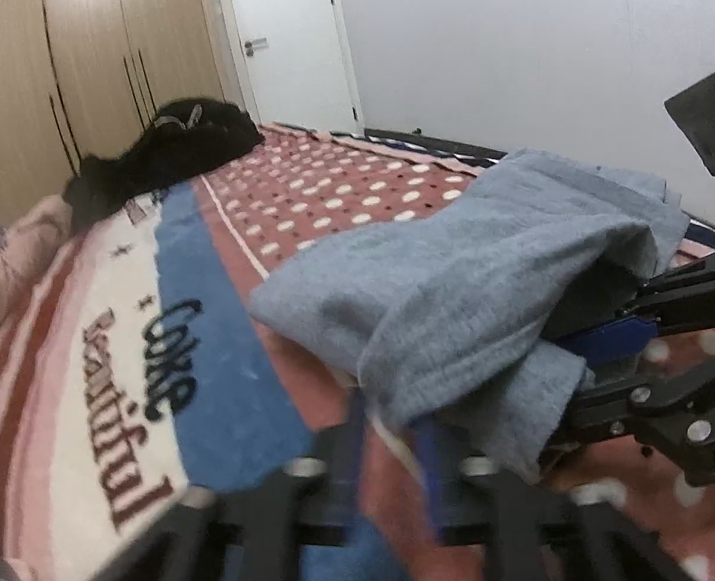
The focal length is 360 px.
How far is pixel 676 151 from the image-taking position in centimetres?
91.3

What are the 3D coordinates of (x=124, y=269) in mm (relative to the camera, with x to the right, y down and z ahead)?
(-329, -31, 434)

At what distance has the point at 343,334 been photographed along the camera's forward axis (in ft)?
0.505

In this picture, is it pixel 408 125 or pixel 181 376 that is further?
pixel 408 125

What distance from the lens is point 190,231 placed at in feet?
1.520

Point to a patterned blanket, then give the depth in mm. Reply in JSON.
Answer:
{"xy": [206, 379], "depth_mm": 225}

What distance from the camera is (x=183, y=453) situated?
0.180 meters

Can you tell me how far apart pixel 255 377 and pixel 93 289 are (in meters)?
0.384

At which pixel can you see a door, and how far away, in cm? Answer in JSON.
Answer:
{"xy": [289, 18], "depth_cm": 202.6}

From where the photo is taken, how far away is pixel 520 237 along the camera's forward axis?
126 mm

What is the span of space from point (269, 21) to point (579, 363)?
276.7 cm

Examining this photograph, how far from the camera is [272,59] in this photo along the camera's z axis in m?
2.138

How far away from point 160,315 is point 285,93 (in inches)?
98.18

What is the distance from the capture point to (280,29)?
2.044 metres

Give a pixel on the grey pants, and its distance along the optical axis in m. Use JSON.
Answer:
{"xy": [472, 284], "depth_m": 0.113}

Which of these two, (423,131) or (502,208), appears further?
(423,131)

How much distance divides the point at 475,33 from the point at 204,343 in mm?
1909

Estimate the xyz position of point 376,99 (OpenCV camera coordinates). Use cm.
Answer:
(11.1, -142.4, 243.1)

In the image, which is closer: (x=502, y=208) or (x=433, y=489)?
(x=433, y=489)

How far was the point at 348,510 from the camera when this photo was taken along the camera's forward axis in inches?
2.70
